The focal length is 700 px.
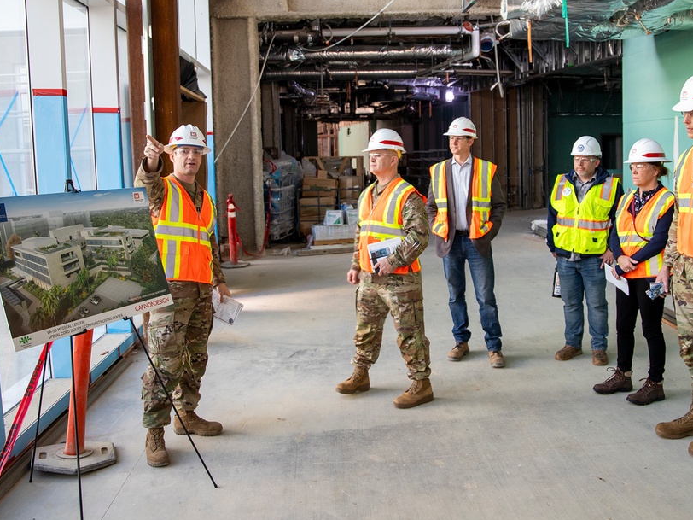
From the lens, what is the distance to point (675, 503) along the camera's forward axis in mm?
3350

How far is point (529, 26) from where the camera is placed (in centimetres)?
817

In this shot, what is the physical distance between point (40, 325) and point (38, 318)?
30 mm

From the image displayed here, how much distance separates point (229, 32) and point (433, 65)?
210 inches

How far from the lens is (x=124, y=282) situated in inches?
135

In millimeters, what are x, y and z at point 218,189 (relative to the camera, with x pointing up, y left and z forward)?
(1282, 2325, 12818)

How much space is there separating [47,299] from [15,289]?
5.5 inches

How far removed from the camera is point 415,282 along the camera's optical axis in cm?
471

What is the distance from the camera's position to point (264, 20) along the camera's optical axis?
12.5 m

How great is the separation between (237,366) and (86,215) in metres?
2.76

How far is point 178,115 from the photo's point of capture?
5.96 meters

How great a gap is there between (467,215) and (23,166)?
4.48 metres

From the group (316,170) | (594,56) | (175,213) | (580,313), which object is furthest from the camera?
(316,170)

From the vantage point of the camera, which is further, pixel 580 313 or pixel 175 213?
pixel 580 313

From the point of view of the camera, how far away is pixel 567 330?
5858 mm

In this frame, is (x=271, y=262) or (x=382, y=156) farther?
(x=271, y=262)

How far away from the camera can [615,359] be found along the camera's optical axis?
18.6ft

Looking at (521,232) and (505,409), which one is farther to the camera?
(521,232)

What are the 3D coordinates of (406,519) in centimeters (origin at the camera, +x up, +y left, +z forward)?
(-122, -28, 331)

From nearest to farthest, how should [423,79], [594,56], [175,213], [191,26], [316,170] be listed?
[175,213] < [191,26] < [594,56] < [316,170] < [423,79]

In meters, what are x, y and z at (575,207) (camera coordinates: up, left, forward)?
(0.41, -1.77, 5.40)

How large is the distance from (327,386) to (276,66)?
12.3 m

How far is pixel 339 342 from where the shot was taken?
6.52 m
